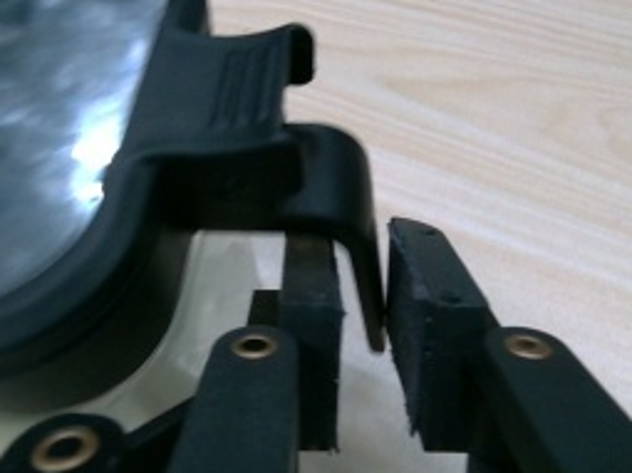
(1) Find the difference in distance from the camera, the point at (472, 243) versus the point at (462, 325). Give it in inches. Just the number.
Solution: 3.4
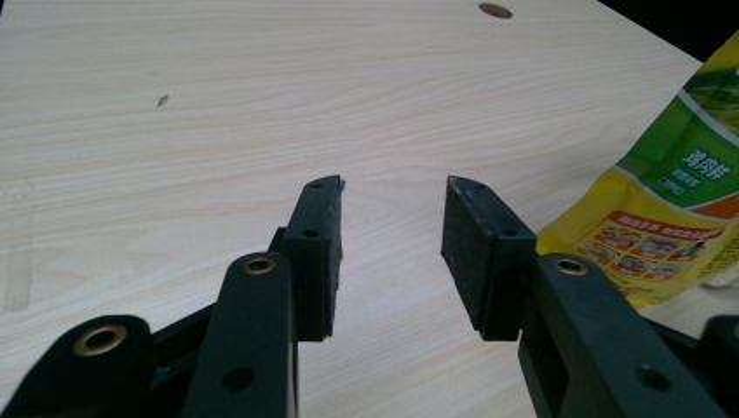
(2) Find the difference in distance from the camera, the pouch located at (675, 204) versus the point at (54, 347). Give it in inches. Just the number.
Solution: 4.6
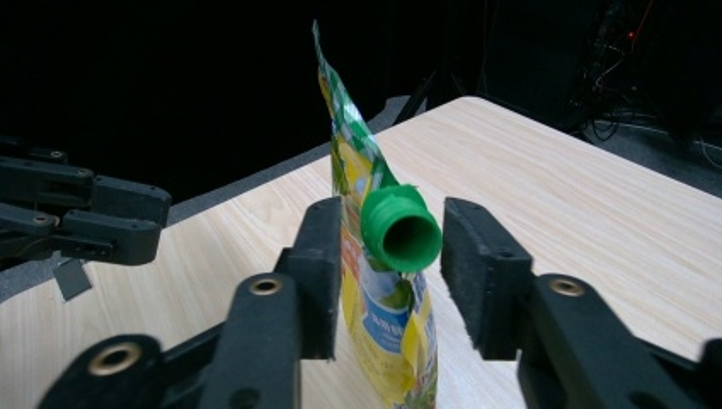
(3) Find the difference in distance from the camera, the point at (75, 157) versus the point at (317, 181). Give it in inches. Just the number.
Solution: 21.8
